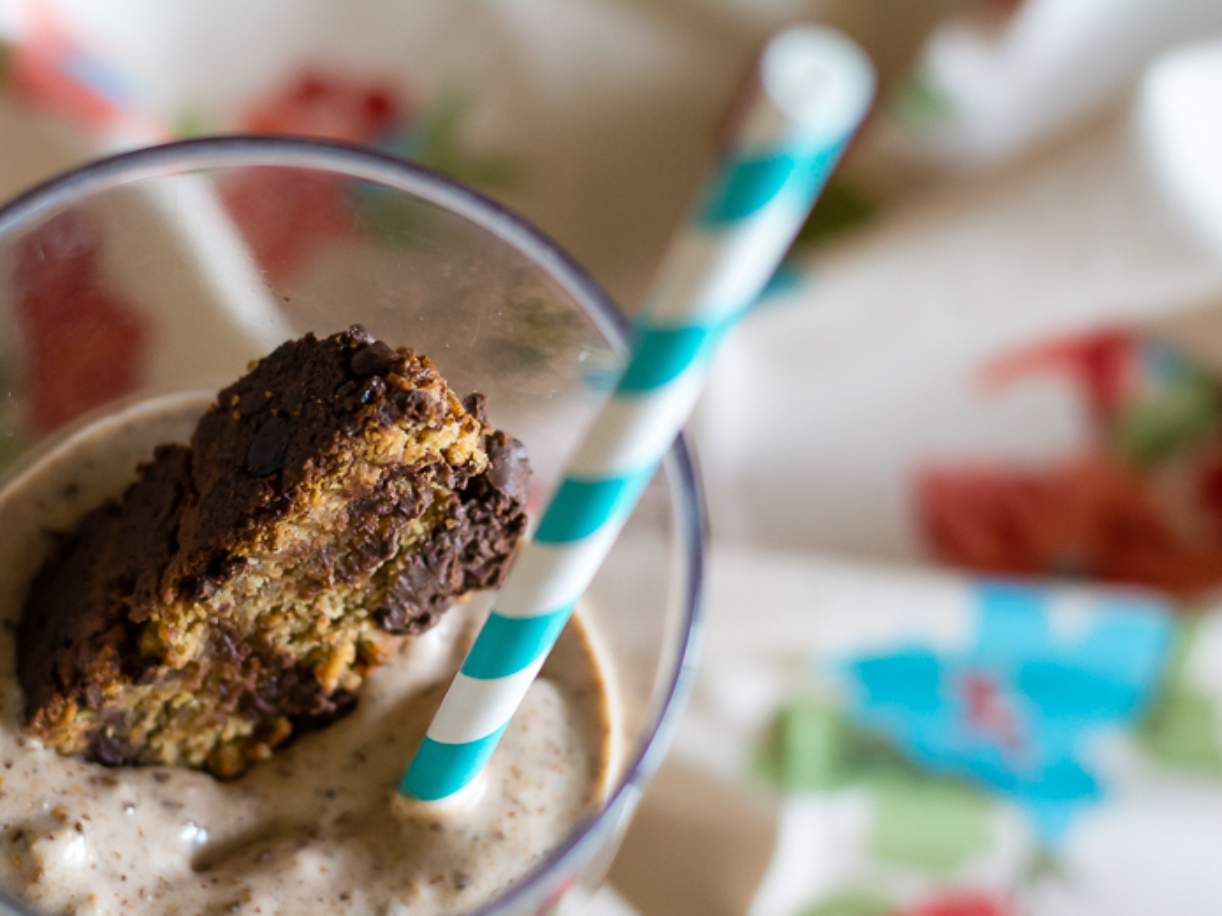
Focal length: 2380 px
Depth of the chocolate-dipped biscotti from the viewer in centimetres? -> Approximately 21.3 cm.
I'm trying to figure out if the teal and white striped straw seen at (x=654, y=384) or the glass rim is closer to the camera. Which? -> The teal and white striped straw.
Q: distance between the teal and white striped straw seen at (x=654, y=384) and the glass rim seen at (x=180, y=164) in centimetres? -> Approximately 6.8 cm.
Measure the width of the teal and white striped straw seen at (x=654, y=384) from the image. Report lengths in centimetres. -> Approximately 0.6 cm.
